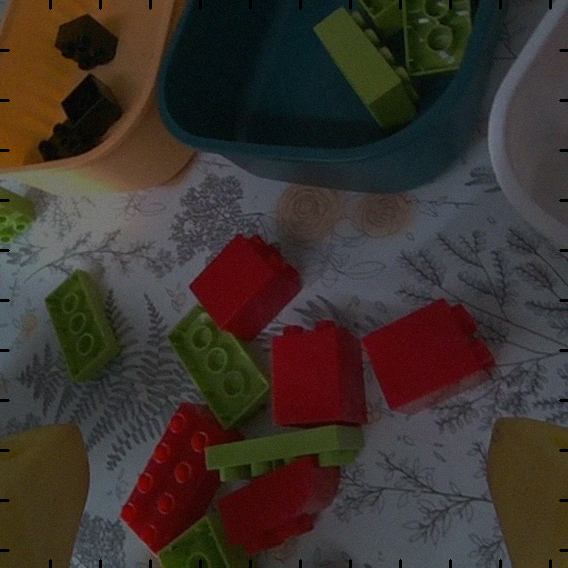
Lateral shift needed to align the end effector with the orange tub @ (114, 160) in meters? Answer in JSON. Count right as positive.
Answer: {"right_m": -0.091}
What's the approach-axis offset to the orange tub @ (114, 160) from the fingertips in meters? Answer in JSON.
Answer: {"answer_m": 0.229}
